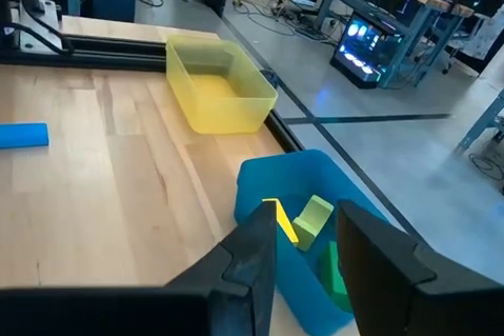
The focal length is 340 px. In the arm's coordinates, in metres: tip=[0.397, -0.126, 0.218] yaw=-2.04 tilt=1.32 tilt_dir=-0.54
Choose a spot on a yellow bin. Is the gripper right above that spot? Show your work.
Yellow bin: pixel (238, 109)
Where the gripper would land: below the image
Gap right in the image ≈ -0.014 m
Gap up in the image ≈ 0.352 m
Image right, in the arm's axes = (cos(yaw), sin(yaw)) = (cos(-2.04), sin(-2.04)) = (-0.452, -0.892)
Image up, in the arm's axes = (-sin(yaw), cos(yaw)) = (0.892, -0.452)
Move = gap right × image right + gap up × image up = -0.014 × (-0.452, -0.892) + 0.352 × (0.892, -0.452) = (0.320, -0.147) m
New position = tip + move = (0.397, -0.126) + (0.320, -0.147) = (0.717, -0.273) m
Length of the move = √(0.320² + (-0.147)²) = 0.352 m
Lined up (within 0.02 m)? 0.352 ≥ 0.02, so no
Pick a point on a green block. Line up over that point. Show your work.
Green block: pixel (309, 221)
Where the gripper would land: below the image
Gap right in the image ≈ 0.088 m
Gap up in the image ≈ 0.193 m
Image right, in the arm's axes = (cos(yaw), sin(yaw)) = (cos(-2.04), sin(-2.04)) = (-0.452, -0.892)
Image up, in the arm's axes = (-sin(yaw), cos(yaw)) = (0.892, -0.452)
Move = gap right × image right + gap up × image up = 0.088 × (-0.452, -0.892) + 0.193 × (0.892, -0.452) = (0.132, -0.166) m
New position = tip + move = (0.397, -0.126) + (0.132, -0.166) = (0.529, -0.292) m
Length of the move = √(0.132² + (-0.166)²) = 0.212 m
Lined up before moving (within 0.02 m)? 0.212 ≥ 0.02, so no
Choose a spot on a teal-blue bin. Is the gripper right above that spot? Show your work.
Teal-blue bin: pixel (296, 175)
Where the gripper would land: below the image
Gap right in the image ≈ 0.072 m
Gap up in the image ≈ 0.258 m
Image right, in the arm's axes = (cos(yaw), sin(yaw)) = (cos(-2.04), sin(-2.04)) = (-0.452, -0.892)
Image up, in the arm's axes = (-sin(yaw), cos(yaw)) = (0.892, -0.452)
Move = gap right × image right + gap up × image up = 0.072 × (-0.452, -0.892) + 0.258 × (0.892, -0.452) = (0.198, -0.181) m
New position = tip + move = (0.397, -0.126) + (0.198, -0.181) = (0.595, -0.307) m
Length of the move = √(0.198² + (-0.181)²) = 0.268 m
Lined up (within 0.02 m)? 0.268 ≥ 0.02, so no
